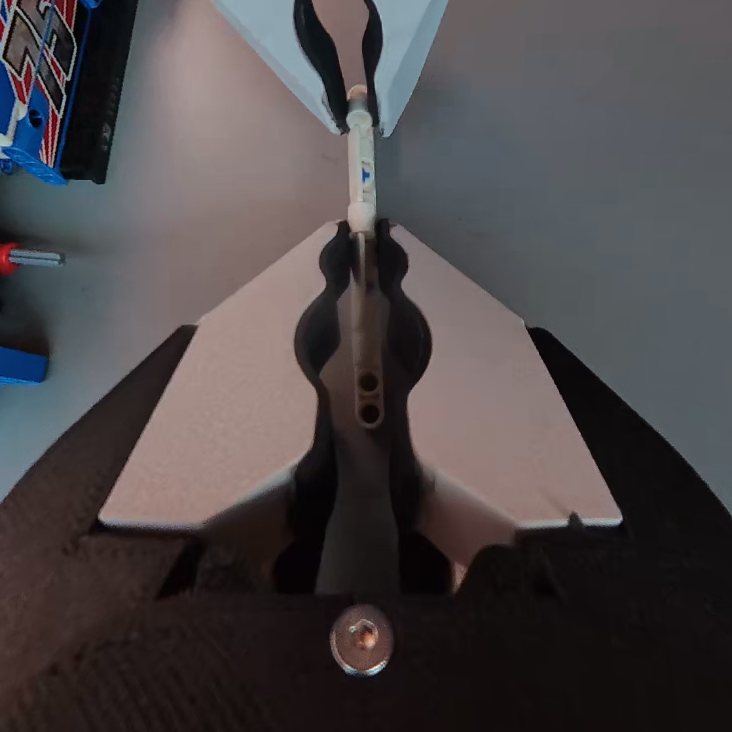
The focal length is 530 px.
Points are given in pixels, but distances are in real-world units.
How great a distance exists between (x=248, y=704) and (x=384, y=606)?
0.047 ft

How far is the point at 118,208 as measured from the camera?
0.163 metres

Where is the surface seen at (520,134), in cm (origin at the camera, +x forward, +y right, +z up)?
(15.4, 4.8, 7.3)

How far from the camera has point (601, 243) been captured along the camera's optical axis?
5.80 inches

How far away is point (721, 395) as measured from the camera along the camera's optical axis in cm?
14.0

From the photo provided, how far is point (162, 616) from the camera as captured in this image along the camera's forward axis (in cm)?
5.7

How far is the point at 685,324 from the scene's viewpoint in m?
0.143

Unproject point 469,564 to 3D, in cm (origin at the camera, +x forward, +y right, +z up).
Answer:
(7.8, 1.4, -2.6)

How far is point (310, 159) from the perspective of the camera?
0.159 meters

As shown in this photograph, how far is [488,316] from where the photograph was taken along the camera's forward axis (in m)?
0.098

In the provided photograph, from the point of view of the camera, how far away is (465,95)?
0.515ft

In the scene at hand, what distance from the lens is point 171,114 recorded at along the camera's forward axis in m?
0.166

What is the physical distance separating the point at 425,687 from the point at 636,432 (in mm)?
47

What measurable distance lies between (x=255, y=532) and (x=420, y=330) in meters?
0.044

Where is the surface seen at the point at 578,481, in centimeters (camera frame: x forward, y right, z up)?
(7.3, 2.8, -1.4)
